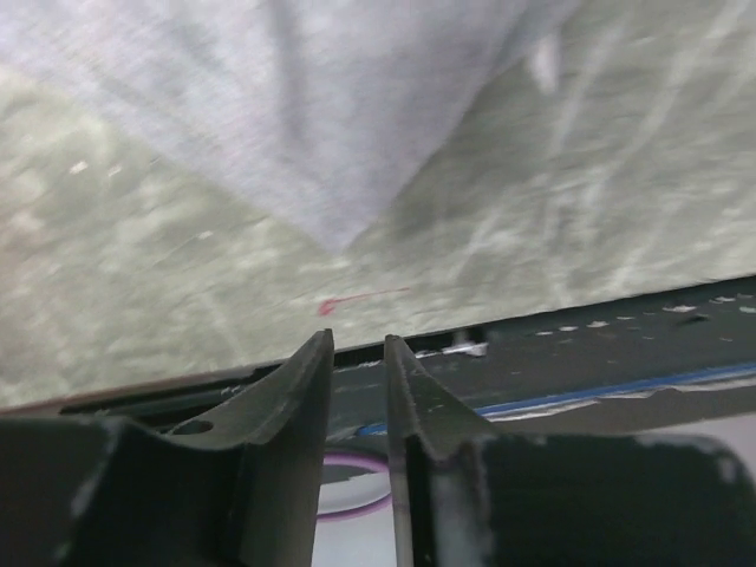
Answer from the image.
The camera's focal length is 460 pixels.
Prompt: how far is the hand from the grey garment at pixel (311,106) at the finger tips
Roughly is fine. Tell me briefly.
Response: I'd put it at 7 cm.

